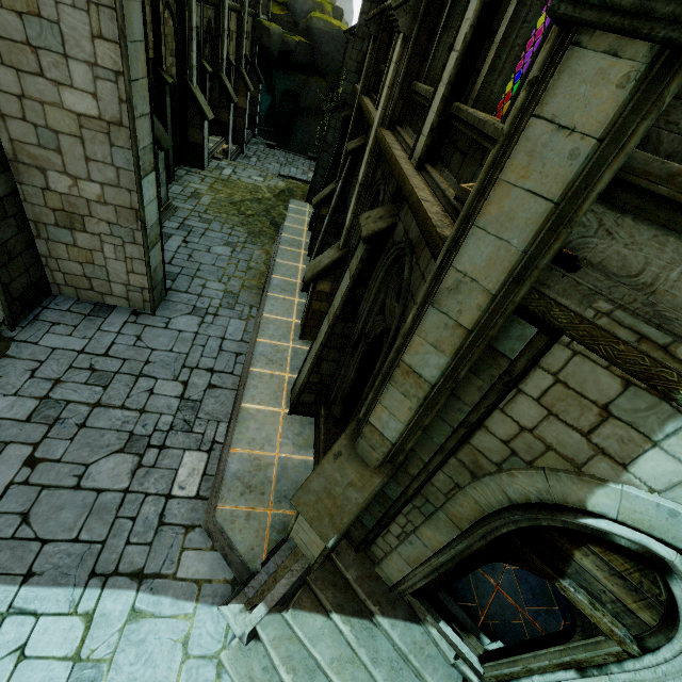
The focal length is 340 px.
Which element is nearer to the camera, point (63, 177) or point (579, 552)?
point (579, 552)

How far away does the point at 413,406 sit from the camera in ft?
11.0

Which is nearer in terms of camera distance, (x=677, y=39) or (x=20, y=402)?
(x=677, y=39)

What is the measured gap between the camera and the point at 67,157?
6.90m

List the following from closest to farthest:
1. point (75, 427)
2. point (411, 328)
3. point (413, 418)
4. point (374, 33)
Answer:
point (411, 328), point (413, 418), point (75, 427), point (374, 33)

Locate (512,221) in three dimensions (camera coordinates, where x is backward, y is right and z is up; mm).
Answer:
(-2215, 1111, 779)

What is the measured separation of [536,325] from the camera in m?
2.65

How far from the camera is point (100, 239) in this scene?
26.5 feet

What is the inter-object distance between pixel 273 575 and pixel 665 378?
5627 mm

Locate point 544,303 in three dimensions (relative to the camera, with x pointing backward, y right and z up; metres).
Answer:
(-2.56, 1.52, 0.28)

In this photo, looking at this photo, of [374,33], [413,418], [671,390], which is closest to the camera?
[671,390]

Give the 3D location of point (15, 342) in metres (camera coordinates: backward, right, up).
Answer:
(-7.67, -7.32, -0.04)

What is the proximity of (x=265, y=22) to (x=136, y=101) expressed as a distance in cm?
2983

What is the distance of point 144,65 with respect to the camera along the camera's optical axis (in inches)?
255

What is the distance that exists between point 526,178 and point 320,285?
680 centimetres

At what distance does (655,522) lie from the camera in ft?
8.38

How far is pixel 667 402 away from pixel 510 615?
5.18m

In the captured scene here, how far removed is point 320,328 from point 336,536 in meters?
3.86

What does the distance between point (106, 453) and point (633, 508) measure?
7.77 meters

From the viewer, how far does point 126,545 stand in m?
5.53

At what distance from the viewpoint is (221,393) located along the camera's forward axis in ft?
26.6

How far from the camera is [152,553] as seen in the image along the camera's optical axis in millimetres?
5531

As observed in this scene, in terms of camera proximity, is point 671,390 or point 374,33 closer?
point 671,390
